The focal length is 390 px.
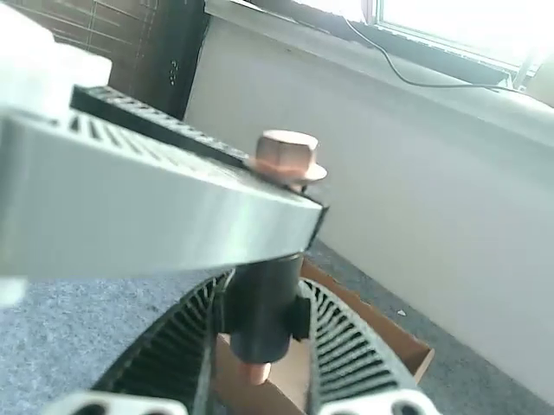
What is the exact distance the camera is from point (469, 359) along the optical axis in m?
0.444

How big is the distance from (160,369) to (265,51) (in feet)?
1.994

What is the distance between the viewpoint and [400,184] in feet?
1.623

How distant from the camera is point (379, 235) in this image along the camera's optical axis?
52.2 centimetres

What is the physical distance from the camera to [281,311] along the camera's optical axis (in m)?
0.110

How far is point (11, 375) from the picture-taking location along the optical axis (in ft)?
0.807

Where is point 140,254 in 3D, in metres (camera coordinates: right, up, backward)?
(-0.023, -0.007, -0.062)

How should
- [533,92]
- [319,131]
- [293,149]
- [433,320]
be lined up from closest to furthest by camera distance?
[293,149] < [533,92] < [433,320] < [319,131]

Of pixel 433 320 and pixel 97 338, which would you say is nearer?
pixel 97 338

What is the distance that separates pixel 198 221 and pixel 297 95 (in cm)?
54.6

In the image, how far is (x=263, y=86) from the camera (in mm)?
630

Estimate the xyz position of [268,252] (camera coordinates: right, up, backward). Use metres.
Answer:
(-0.004, -0.011, -0.092)

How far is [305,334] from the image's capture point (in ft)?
0.368

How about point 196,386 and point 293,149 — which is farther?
point 293,149

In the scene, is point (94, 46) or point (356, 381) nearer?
point (356, 381)

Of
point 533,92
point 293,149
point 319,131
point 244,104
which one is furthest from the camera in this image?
point 244,104

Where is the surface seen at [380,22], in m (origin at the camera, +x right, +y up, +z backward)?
(0.123, 0.244, -0.515)

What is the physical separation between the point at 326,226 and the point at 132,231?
1.715 ft

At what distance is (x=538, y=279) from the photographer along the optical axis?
406mm

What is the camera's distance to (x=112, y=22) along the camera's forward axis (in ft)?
1.967

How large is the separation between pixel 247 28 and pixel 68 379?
20.75 inches

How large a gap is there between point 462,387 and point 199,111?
610 millimetres

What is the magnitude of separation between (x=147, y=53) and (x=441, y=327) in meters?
0.620
